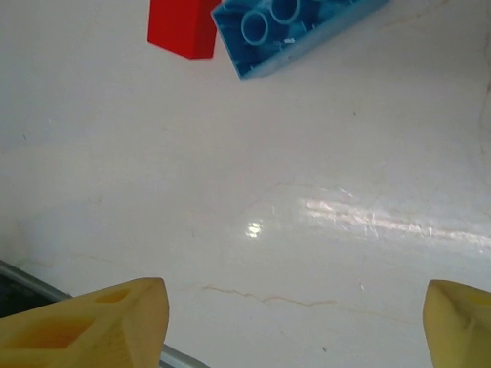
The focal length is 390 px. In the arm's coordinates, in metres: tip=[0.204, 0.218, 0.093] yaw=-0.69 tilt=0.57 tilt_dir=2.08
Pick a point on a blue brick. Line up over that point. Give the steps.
Blue brick: at (303, 0)
Where the gripper would land: (395, 196)
Gap right in the image ≈ -0.033 m
Gap up in the image ≈ 0.076 m
Image right, in the arm's axes = (cos(yaw), sin(yaw)) = (cos(-0.69), sin(-0.69)) = (0.771, -0.637)
Image up, in the arm's axes = (-sin(yaw), cos(yaw)) = (0.637, 0.771)
Move = gap right × image right + gap up × image up = -0.033 × (0.771, -0.637) + 0.076 × (0.637, 0.771) = (0.023, 0.080) m
Target = tip + move = (0.204, 0.218) + (0.023, 0.080) = (0.227, 0.298) m
Length of the move = √(0.023² + 0.080²) = 0.083 m
Lined up before moving (within 0.02 m)? 0.083 ≥ 0.02, so no
